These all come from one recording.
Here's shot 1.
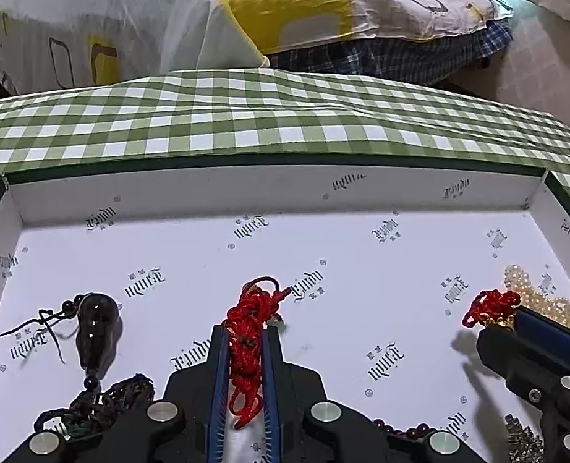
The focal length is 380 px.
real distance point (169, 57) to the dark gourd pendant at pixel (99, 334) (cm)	34
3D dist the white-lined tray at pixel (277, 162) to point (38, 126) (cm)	19
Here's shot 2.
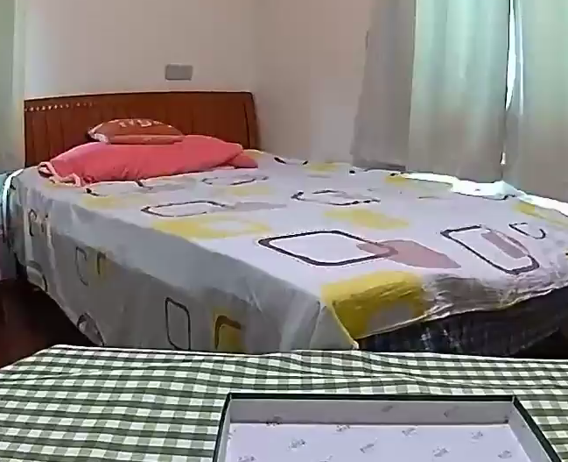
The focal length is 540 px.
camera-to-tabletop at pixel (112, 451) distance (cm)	50
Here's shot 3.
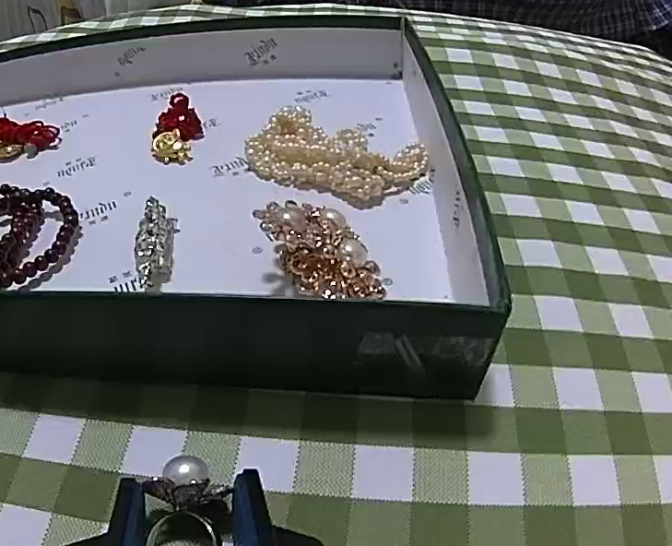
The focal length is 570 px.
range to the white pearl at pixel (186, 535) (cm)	11
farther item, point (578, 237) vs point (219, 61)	point (219, 61)
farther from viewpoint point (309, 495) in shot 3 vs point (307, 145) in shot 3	point (307, 145) in shot 3
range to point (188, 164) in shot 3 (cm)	23
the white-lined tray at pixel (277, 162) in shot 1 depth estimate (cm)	18
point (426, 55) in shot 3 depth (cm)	24
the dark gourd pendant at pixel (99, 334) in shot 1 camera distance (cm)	13
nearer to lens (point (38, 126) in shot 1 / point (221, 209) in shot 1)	point (221, 209) in shot 1
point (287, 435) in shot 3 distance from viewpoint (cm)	14
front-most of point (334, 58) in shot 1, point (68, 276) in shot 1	point (68, 276) in shot 1
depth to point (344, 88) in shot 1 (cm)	37
